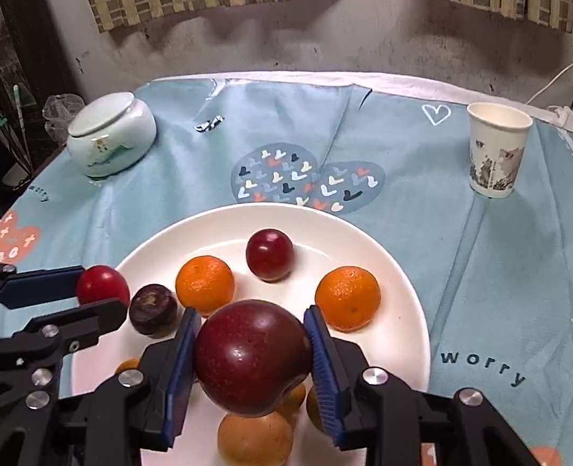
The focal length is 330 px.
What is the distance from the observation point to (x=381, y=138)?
372 millimetres

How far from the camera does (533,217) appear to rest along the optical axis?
0.264 meters

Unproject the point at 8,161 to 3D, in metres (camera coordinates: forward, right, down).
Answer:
(1.858, -2.175, -0.576)

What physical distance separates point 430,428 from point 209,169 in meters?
0.357

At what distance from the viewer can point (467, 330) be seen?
21.3cm

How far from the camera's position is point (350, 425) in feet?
0.218

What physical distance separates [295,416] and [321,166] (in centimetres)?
25.4

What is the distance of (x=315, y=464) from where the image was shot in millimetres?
165

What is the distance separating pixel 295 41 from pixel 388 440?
41.56 inches

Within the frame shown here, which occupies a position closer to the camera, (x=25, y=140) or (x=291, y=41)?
(x=291, y=41)

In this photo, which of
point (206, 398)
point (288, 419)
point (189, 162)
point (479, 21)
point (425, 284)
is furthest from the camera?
point (479, 21)

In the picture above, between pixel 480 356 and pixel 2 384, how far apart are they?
10.61 inches

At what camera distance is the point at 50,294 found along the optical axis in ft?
0.450

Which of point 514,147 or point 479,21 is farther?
point 479,21

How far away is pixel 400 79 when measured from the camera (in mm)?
458

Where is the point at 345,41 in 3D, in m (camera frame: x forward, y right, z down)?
(0.852, 0.190, -0.567)

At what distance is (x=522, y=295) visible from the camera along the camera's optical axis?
0.715ft

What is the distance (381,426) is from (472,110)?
1.016 ft

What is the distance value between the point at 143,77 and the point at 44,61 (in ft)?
1.797

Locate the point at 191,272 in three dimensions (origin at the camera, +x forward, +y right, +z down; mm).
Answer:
(231, -69, 29)

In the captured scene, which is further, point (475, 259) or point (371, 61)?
point (371, 61)

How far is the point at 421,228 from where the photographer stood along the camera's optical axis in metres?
0.282

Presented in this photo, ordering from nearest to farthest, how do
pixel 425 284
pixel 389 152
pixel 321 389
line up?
pixel 321 389, pixel 425 284, pixel 389 152
